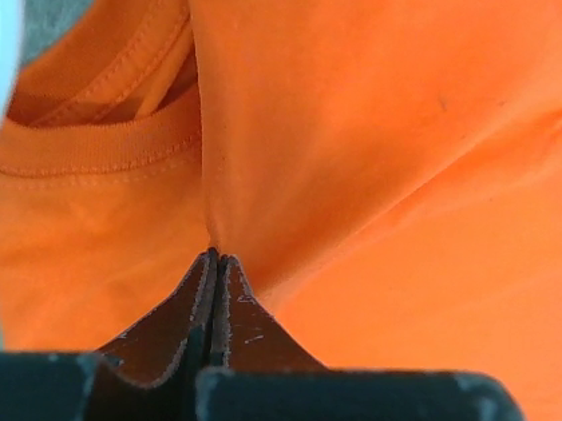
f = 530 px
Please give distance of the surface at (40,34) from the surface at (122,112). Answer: 1.4 in.
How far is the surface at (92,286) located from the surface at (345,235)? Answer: 4.0 in.
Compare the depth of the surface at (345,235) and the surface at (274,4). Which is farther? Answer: The surface at (345,235).
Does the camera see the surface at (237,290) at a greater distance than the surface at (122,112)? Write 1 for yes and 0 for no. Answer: 0
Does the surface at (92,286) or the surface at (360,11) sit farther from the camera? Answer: The surface at (92,286).
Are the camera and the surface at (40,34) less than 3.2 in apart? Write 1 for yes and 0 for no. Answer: 0
